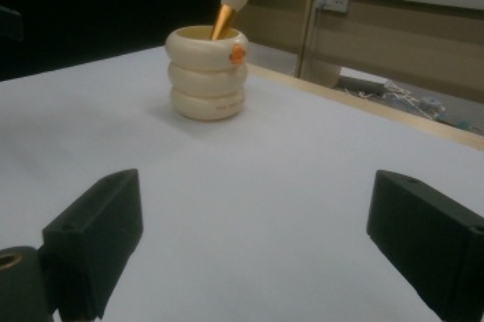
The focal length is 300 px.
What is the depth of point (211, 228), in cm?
24.5
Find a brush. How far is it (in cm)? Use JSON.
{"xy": [226, 18], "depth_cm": 36.7}
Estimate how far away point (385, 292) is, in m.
0.20
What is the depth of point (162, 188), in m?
0.28
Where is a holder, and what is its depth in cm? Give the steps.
Position in the image: (209, 73)
Edges: (167, 73), (246, 73)
Size in the image = 246 - 167 = 79 px
Physical size ≈ 9.8 cm
Distance from the camera = focal length · physical size / size in the image = 300 · 9.8 / 79 = 37.2 cm
